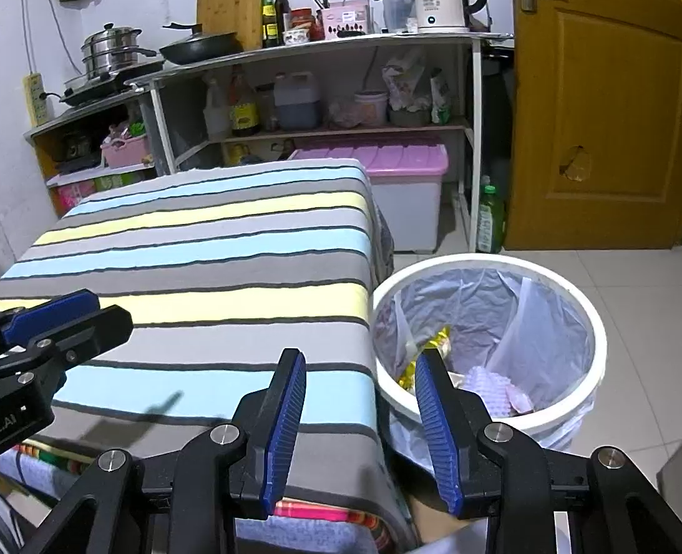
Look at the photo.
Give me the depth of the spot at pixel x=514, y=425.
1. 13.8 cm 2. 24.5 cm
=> 2. 24.5 cm
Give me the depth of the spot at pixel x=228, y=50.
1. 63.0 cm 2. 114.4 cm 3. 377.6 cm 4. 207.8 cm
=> 2. 114.4 cm
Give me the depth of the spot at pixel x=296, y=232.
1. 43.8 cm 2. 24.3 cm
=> 1. 43.8 cm
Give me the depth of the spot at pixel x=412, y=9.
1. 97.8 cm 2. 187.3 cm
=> 1. 97.8 cm
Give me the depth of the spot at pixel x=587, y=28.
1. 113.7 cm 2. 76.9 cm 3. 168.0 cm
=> 2. 76.9 cm
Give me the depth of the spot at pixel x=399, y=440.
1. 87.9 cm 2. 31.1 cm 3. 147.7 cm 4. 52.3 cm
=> 2. 31.1 cm
